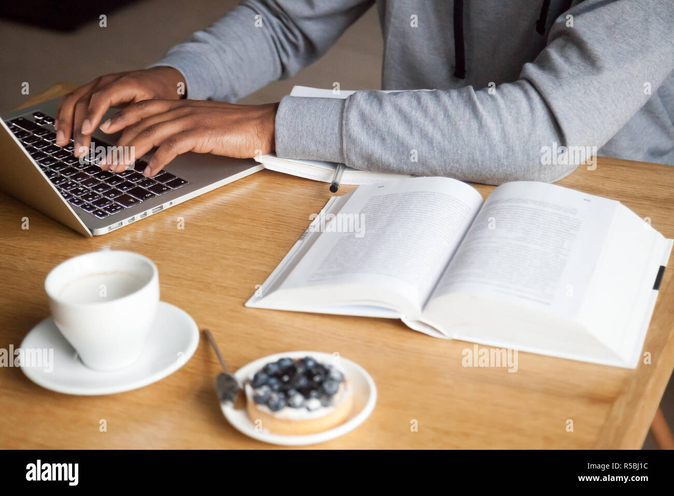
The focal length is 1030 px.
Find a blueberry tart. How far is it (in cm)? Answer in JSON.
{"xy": [298, 397], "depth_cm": 81.5}
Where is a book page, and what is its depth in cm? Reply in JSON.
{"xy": [389, 240], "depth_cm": 101.2}
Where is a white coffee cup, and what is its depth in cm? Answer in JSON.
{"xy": [105, 305], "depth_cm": 82.5}
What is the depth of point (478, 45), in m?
1.54
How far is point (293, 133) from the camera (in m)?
1.23
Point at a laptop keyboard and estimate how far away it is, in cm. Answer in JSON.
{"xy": [87, 171], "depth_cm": 122.3}
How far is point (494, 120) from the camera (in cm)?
118.6
